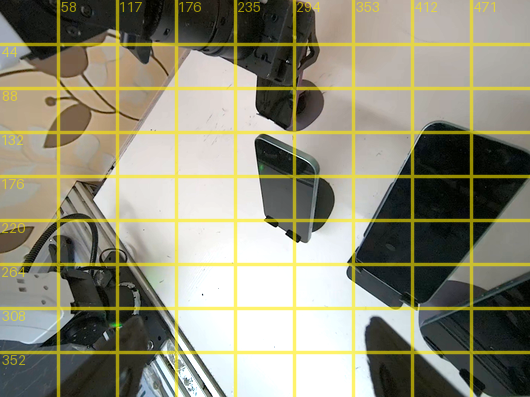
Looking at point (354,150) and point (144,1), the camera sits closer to point (144,1).
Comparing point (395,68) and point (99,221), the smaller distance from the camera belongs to point (395,68).
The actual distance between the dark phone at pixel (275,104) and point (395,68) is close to 182mm.
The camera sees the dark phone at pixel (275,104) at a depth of 363mm.
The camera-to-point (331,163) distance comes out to 380mm.
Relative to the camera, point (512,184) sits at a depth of 180mm.
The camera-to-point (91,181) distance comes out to 611mm.
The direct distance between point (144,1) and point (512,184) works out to 268mm.
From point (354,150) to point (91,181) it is 610mm.
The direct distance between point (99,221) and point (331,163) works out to 487mm.
